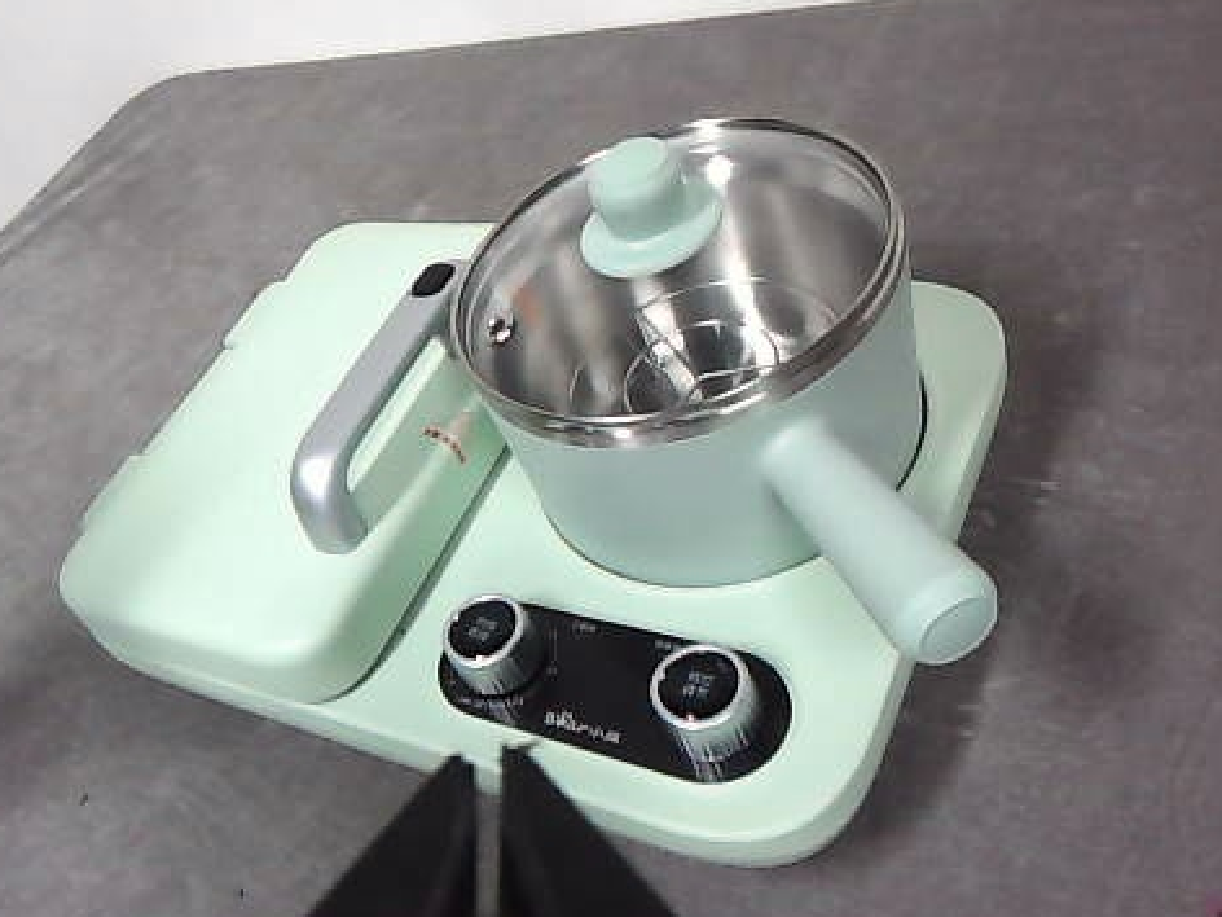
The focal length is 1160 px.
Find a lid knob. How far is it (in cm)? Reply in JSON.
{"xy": [653, 216], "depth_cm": 38.0}
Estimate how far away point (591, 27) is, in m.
0.85
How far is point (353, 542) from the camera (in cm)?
45.4
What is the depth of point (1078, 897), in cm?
36.6
